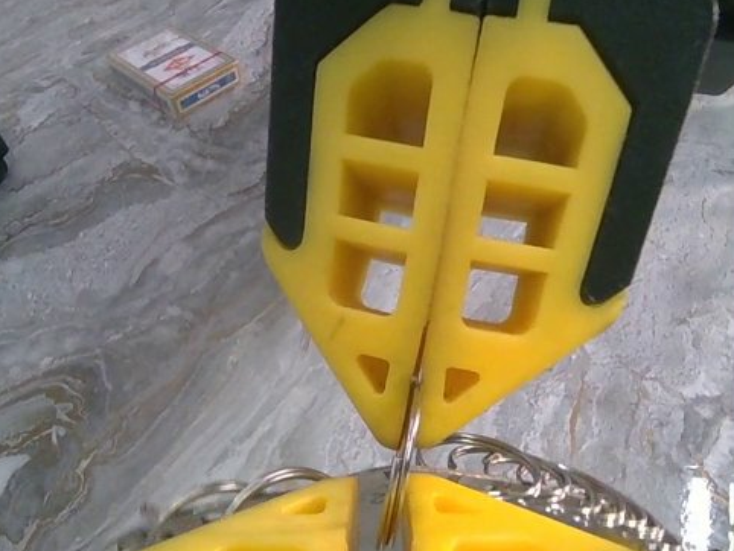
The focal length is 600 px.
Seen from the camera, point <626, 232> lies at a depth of 7.9cm.
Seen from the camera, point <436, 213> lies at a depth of 8.2cm.
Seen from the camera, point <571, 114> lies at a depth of 7.8cm.
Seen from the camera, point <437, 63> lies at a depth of 7.7cm.
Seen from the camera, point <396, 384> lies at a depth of 8.9cm.
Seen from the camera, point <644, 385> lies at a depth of 26.4cm.
